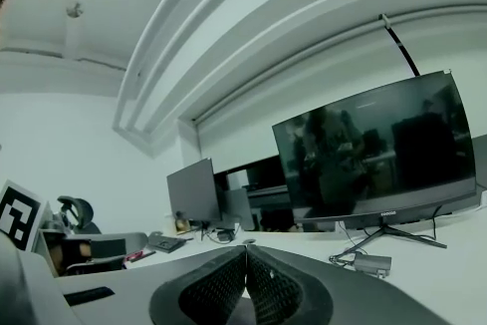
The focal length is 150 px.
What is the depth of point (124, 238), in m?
0.13
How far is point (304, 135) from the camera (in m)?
0.45
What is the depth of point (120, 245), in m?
0.12
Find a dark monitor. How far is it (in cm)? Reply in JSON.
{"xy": [191, 185], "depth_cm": 92.4}
